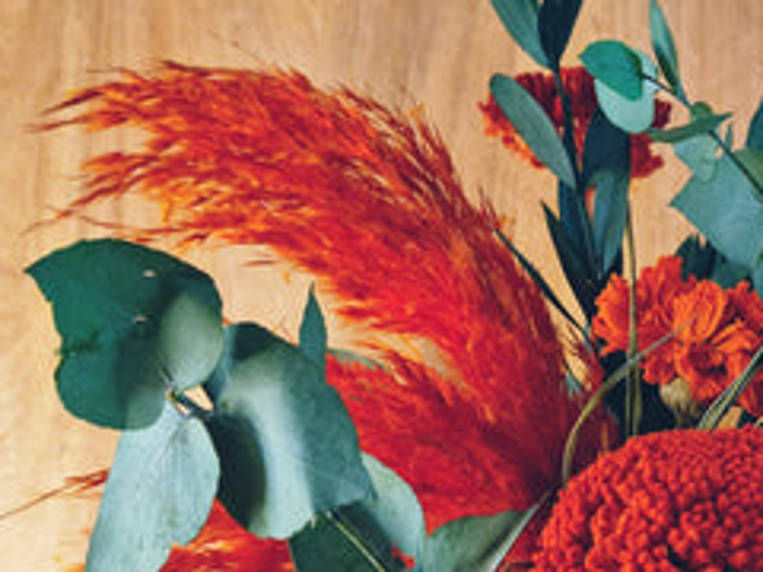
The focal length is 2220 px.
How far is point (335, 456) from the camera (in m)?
0.546
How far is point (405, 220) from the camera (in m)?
0.629
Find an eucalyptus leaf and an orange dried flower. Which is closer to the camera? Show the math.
Eucalyptus leaf: pixel (281, 436), depth: about 55.0 cm
Orange dried flower: pixel (364, 262), depth: about 62.8 cm
Compare the depths: 55.0 < 62.8
Answer: eucalyptus leaf
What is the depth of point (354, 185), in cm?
62.5
